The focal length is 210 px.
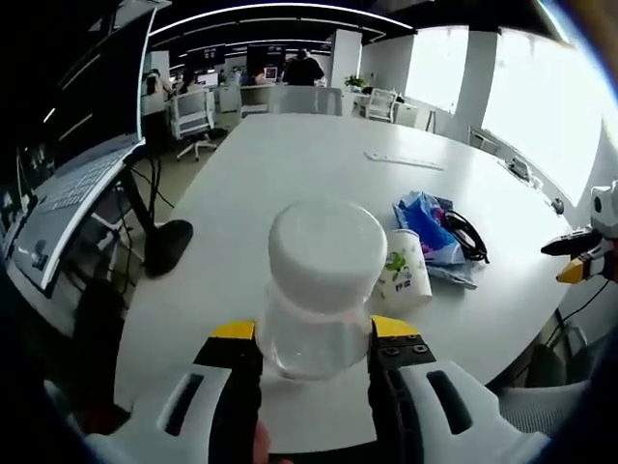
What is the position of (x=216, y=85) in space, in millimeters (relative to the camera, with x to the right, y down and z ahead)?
(-1554, -2287, 2343)

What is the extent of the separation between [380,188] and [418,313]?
0.277 metres

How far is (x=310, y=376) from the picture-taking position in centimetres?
8.1

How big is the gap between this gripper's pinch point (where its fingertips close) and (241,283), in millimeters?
132

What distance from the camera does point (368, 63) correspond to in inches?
163.96

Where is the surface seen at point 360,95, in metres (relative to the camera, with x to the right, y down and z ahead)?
(0.726, -2.159, 2.690)

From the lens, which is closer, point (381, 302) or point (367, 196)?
point (381, 302)

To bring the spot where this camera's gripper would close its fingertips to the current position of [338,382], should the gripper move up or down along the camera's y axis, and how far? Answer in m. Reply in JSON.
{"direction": "down", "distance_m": 0.092}

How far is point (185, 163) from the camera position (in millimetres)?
2069

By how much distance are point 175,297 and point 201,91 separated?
260.4 centimetres

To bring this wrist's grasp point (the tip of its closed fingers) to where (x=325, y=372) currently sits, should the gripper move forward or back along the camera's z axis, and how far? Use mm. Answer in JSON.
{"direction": "back", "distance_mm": 43}

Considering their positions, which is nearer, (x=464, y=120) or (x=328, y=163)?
(x=328, y=163)

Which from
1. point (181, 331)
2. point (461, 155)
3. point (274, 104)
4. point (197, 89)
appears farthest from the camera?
point (197, 89)

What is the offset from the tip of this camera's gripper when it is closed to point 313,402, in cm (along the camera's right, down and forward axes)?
(0.1, 10.5, 1.2)

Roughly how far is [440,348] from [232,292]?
0.831 feet

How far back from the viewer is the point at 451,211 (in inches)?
12.66

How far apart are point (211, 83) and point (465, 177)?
11.456 feet

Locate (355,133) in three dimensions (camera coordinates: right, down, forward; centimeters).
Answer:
(15.7, -37.4, 71.8)

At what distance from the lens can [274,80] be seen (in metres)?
2.606

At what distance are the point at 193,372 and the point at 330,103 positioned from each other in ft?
4.016

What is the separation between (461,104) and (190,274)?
11.861 ft

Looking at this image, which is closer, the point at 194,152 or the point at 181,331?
the point at 181,331

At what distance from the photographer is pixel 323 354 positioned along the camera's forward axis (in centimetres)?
7.8

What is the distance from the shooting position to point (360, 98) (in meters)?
2.986

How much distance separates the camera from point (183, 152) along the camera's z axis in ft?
7.033

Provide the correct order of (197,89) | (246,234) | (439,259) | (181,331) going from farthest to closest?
(197,89) → (246,234) → (439,259) → (181,331)

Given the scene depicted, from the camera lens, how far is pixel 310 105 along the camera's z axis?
0.978 meters
